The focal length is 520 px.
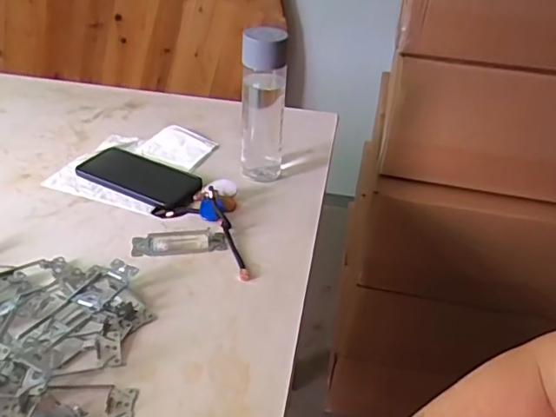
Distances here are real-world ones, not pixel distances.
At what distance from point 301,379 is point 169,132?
0.808 m

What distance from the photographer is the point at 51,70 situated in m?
1.501

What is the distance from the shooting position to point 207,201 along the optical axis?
25.63 inches

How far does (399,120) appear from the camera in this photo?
2.811 feet

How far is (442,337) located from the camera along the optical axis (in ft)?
3.479

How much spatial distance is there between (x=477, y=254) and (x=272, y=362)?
58.4cm

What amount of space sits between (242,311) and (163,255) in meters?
0.121

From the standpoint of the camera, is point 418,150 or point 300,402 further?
point 300,402

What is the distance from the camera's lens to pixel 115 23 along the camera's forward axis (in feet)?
4.664

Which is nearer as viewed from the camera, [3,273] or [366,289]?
[3,273]

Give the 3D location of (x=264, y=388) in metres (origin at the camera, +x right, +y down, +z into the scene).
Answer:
(-0.012, 0.158, 0.459)

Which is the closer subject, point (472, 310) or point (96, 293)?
point (96, 293)

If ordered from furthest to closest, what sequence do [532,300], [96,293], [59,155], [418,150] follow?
1. [532,300]
2. [418,150]
3. [59,155]
4. [96,293]

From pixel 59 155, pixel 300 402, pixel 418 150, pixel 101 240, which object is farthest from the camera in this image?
pixel 300 402

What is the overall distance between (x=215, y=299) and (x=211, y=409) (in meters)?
0.135

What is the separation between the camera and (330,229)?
2031 millimetres

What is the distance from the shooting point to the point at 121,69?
1.548 metres

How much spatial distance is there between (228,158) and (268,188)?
81mm

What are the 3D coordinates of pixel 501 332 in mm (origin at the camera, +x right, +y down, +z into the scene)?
(440, 244, 1031)

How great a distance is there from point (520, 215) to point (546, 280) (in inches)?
6.46

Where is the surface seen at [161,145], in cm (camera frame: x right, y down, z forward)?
(-17.5, -9.4, 78.4)

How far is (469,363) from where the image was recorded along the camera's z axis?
109.6cm

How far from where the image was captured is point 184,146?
0.790 m
